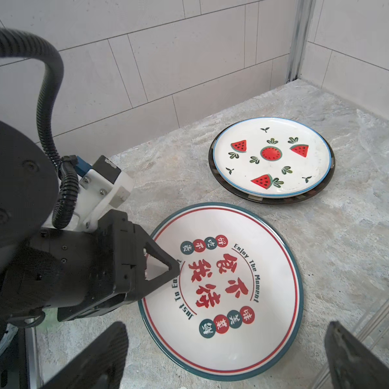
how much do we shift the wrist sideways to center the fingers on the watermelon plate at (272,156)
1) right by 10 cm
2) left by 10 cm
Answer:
1
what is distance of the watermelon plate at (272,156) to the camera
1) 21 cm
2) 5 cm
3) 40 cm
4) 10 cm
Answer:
3
